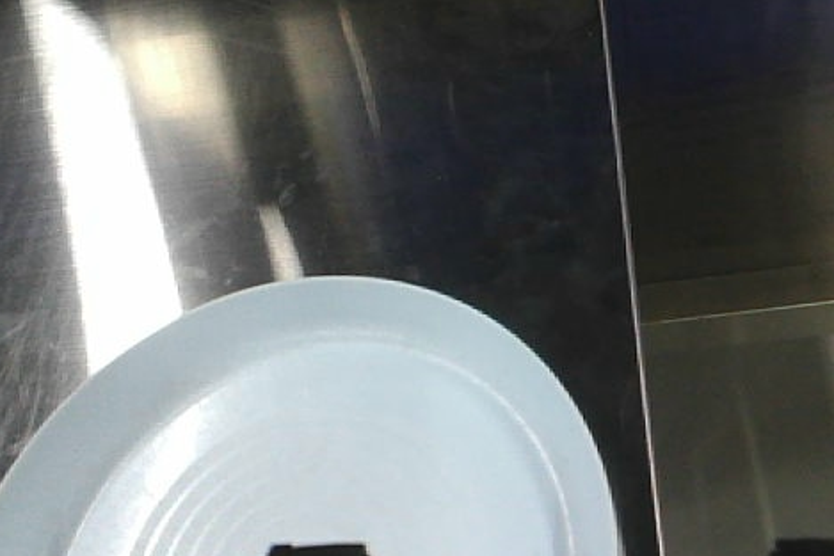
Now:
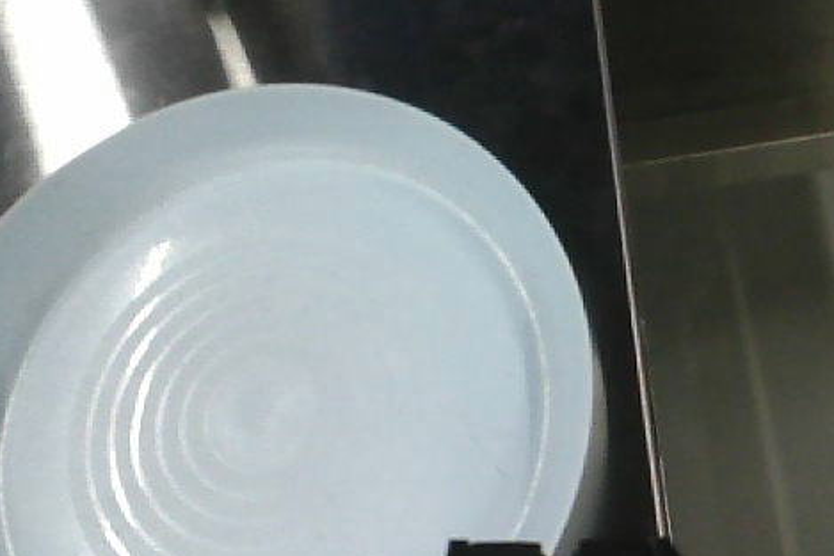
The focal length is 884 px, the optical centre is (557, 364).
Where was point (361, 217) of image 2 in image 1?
[404, 397]
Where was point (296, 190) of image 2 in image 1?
[345, 371]
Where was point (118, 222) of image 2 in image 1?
[180, 396]
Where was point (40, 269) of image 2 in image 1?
[104, 438]
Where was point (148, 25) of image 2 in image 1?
[219, 214]
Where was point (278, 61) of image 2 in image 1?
[335, 250]
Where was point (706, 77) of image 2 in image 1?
[720, 244]
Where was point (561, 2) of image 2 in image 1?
[593, 208]
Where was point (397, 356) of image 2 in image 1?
[430, 530]
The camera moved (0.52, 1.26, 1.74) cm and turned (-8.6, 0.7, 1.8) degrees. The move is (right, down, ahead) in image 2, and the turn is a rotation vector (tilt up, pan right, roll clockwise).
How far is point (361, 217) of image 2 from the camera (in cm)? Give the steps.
Match in image 1: (404, 397)
Lens distortion: small
Corrected for the turn = (404, 397) rotated by (8.6, -0.7, -1.8) degrees = (391, 269)
Disparity in y = 269 - 217 = 52 px
Pixels from centre = 269 - 364 = -95 px
Depth = (focal length × move down - pixels from centre × move ahead) / disparity = (884 × 1.26 - (-95) × 1.74) / 52 = (1113.84 - (-165.3)) / 52 = 1279.14 / 52 = 24.6 cm
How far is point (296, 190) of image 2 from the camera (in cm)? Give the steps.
Match in image 1: (345, 371)
Lens distortion: small
Corrected for the turn = (345, 371) rotated by (8.6, -0.7, -1.8) degrees = (330, 244)
Disparity in y = 244 - 190 = 54 px
Pixels from centre = 244 - 364 = -120 px
Depth = (focal length × move down - pixels from centre × move ahead) / disparity = (884 × 1.26 - (-120) × 1.74) / 54 = (1113.84 - (-208.8)) / 54 = 1322.64 / 54 = 24.5 cm
